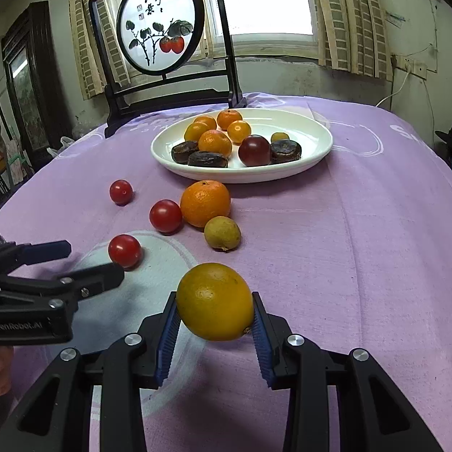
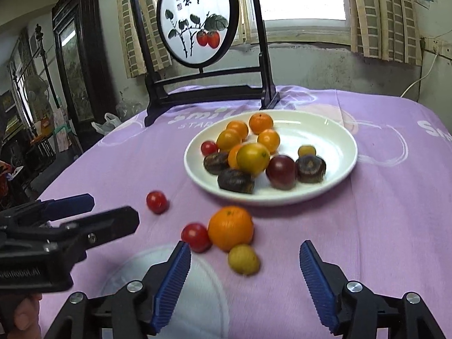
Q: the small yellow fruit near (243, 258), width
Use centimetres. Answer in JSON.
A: {"estimate_cm": 2.6}
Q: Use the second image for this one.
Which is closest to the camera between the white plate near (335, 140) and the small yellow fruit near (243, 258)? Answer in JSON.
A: {"estimate": "small yellow fruit"}
